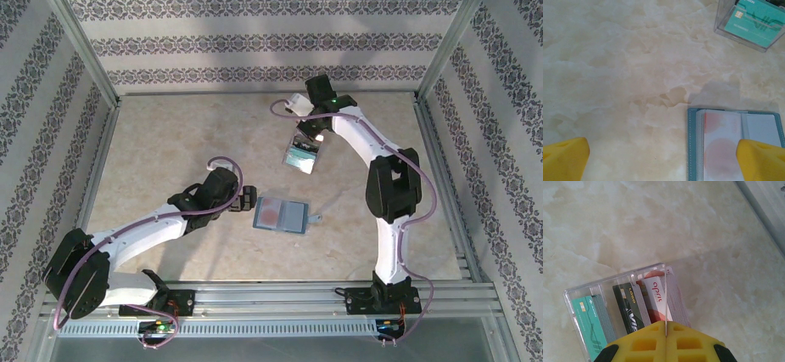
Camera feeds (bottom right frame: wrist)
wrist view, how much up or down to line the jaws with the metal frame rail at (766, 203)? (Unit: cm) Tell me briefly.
Target offset 7.0 centimeters up.
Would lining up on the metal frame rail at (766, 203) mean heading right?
yes
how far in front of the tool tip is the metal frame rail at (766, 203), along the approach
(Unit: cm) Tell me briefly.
23.0 centimeters in the pointing direction.
